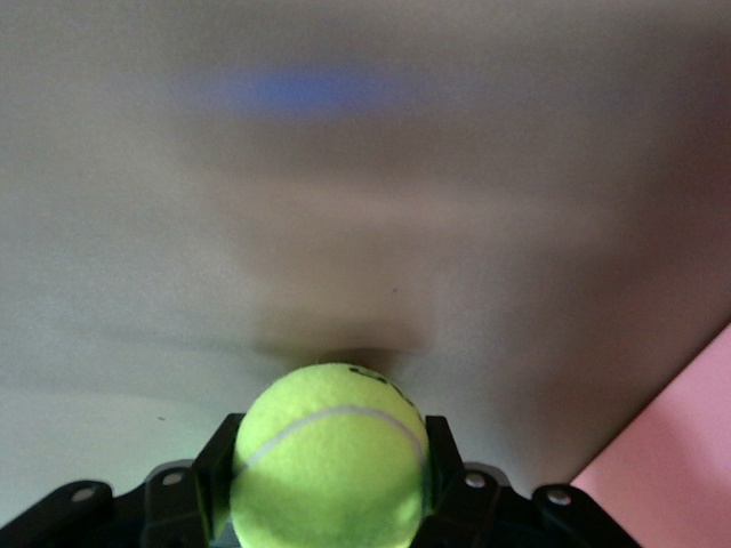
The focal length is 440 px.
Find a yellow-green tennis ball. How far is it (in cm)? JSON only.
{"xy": [331, 473], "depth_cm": 11.5}
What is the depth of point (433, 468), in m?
0.126
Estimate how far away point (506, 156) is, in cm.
10.5
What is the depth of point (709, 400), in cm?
14.1
